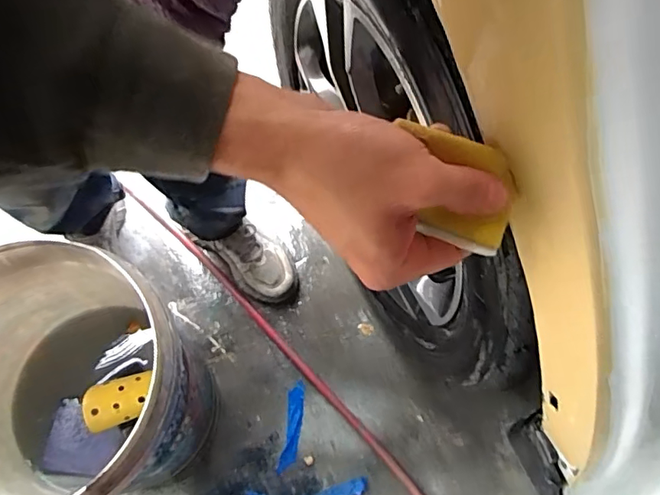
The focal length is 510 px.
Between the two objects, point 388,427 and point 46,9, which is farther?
point 388,427

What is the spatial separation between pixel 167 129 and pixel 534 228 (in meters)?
0.177

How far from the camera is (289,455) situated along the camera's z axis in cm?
80.7

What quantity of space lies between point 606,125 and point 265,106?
142mm

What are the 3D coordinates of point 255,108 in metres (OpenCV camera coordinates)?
(-0.031, -0.057, 0.216)

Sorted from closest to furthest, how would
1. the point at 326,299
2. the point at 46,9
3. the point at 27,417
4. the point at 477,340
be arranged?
the point at 46,9 < the point at 477,340 < the point at 27,417 < the point at 326,299

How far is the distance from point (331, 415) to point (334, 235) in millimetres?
661

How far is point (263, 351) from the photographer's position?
34.52 inches

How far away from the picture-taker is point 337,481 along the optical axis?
31.12 inches

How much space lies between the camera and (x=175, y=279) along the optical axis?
3.037ft

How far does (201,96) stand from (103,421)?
0.602 meters

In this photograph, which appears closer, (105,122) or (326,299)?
(105,122)

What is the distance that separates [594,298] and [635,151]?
0.074 m

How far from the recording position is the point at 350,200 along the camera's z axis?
21.7 centimetres

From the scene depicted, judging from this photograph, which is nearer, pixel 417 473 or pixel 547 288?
pixel 547 288

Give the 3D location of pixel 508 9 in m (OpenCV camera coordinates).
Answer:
(0.076, -0.100, 0.222)

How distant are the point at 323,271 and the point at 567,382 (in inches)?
25.60

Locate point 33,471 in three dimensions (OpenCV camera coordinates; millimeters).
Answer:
(-410, 311, 689)

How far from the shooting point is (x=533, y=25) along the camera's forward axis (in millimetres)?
215

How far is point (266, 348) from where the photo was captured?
2.877 ft

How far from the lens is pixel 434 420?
829mm

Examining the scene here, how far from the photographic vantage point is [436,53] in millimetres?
378

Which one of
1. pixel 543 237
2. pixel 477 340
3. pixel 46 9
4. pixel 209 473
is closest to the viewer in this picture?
pixel 46 9
